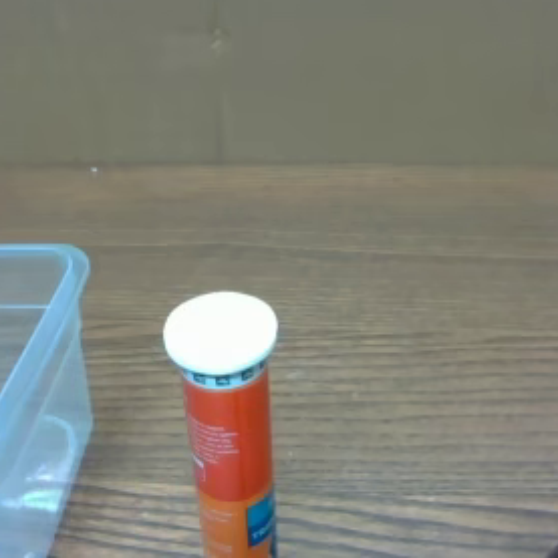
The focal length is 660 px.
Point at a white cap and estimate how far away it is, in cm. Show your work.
Position in the image: (220, 327)
Edge pixels: (164, 333), (274, 333)
Apparent span = 274 - 164 = 110 px
Actual span: about 3.3 cm
Depth = focal length * actual span / apparent span = 660 * 3.3 / 110 = 19.8 cm
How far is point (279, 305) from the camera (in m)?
0.435
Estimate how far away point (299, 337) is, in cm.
40.4
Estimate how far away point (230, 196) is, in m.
0.583
